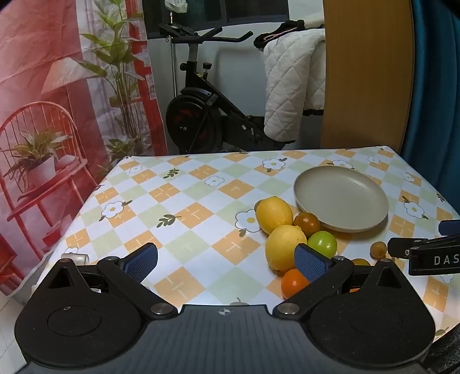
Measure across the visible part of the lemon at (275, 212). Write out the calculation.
Real size ≈ 5.5 cm
Opposite edges: (257, 220), (289, 207)
Apparent size = √((289 - 257)² + (220 - 207)²) = 35 px
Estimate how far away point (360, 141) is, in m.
0.639
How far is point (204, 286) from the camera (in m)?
0.274
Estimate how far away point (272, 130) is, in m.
0.901
